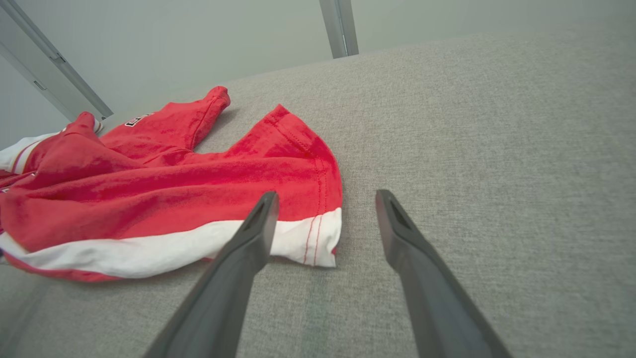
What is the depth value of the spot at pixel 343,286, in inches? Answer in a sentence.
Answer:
The range from the camera to the spot at pixel 343,286 is 5.0 inches.
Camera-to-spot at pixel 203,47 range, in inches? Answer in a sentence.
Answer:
Relative to the camera, the spot at pixel 203,47 sits at a depth of 28.9 inches.
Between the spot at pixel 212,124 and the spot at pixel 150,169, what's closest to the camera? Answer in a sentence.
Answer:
Between the spot at pixel 212,124 and the spot at pixel 150,169, the lens is nearest to the spot at pixel 150,169.
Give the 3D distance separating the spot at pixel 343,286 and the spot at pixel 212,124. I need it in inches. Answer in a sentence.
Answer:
The direct distance between the spot at pixel 343,286 and the spot at pixel 212,124 works out to 8.8 inches.
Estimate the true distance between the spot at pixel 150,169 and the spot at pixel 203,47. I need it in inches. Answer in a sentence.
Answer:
A string stretched from the spot at pixel 150,169 to the spot at pixel 203,47 would measure 27.8 inches.
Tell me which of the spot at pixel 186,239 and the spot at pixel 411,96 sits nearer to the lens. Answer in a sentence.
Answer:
Looking at the spot at pixel 186,239 and the spot at pixel 411,96, what sits nearer the lens is the spot at pixel 186,239.
